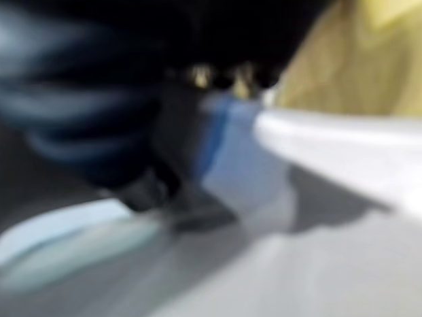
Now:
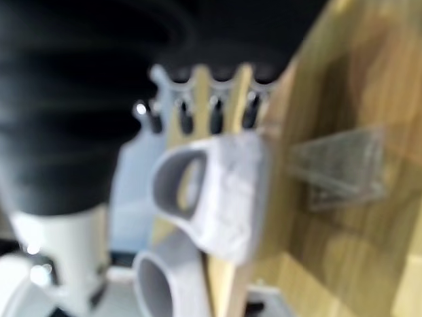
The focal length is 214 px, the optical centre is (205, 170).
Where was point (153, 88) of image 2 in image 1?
on the gripper
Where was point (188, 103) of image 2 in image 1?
moved
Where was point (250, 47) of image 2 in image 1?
on the gripper
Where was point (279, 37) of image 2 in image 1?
on the gripper
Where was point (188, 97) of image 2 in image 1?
moved
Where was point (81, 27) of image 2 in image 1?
on the gripper
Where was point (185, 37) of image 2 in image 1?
on the gripper
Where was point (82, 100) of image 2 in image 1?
on the gripper
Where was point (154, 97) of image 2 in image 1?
on the gripper
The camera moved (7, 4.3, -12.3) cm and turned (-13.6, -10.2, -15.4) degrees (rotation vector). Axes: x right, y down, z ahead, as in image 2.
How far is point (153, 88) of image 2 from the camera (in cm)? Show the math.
Same point in image 1: it moves with the camera, so can't triangulate
Depth ≈ 7.1 cm
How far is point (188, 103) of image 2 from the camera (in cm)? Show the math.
Same point in image 1: it moved, so can't triangulate
Depth ≈ 11.8 cm
